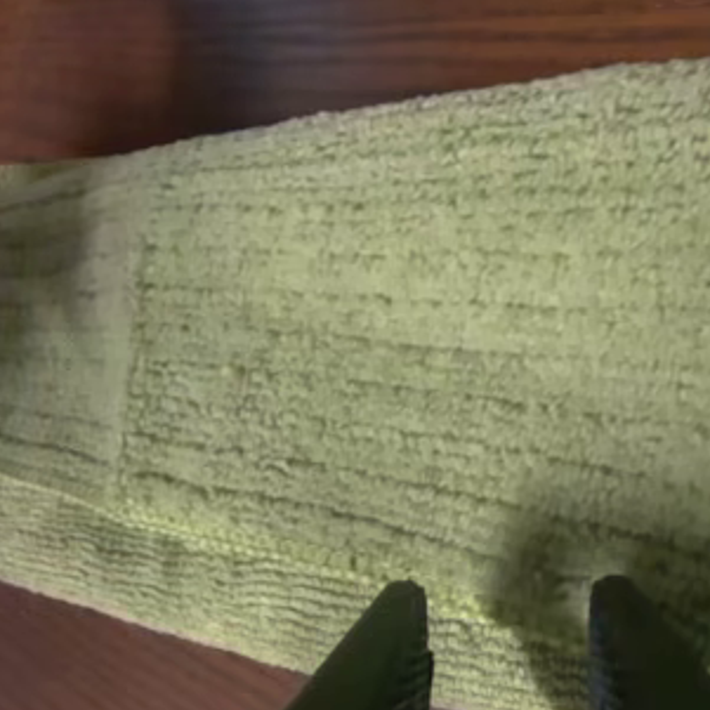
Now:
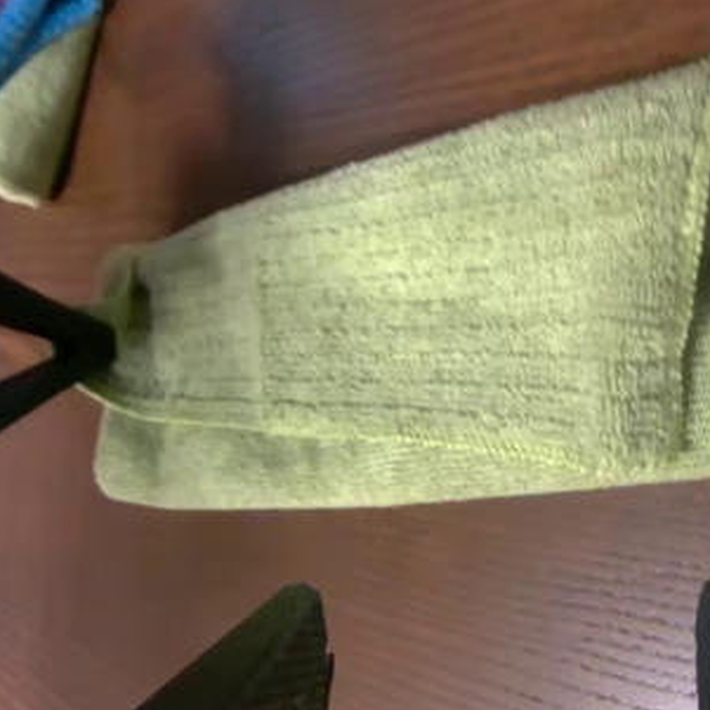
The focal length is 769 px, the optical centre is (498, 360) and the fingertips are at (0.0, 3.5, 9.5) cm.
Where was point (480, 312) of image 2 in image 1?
[526, 382]
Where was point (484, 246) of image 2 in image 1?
[553, 269]
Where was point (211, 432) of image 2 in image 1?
[27, 485]
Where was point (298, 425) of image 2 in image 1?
[173, 519]
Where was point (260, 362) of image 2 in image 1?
[124, 404]
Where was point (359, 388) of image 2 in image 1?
[285, 472]
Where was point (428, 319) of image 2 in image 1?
[423, 378]
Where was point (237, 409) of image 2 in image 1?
[72, 468]
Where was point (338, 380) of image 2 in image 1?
[251, 456]
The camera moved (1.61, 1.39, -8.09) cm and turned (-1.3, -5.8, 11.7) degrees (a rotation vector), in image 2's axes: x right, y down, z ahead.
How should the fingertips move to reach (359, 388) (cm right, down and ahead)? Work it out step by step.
Match in image 1: (285, 472)
Lens distortion: small
With the camera's turn undone = (285, 472) rotated by (1.3, 5.8, -11.7) degrees = (391, 484)
Parallax in y = 484 - 388 = 96 px
Pixels from centre = 484 - 360 = 124 px
Depth = (focal length * move down - pixels from centre * move ahead) / parallax = (769 * 1.39 - 124 * (-8.09)) / 96 = (1068.91 - (-1003.16)) / 96 = 2072.07 / 96 = 21.6 cm
Right of the camera = (x - centre x) * depth / focal length = (359 - 498) * 21.6 / 769 = -3.9 cm
Down from the camera = (y - centre y) * depth / focal length = (388 - 360) * 21.6 / 769 = 0.8 cm
Offset = (right, down, depth) - fingertips = (-3.9, 0.8, 21.6) - (0.0, 3.5, 9.5) = (-3.9, -2.7, 12.1) cm
Between the fingers? no
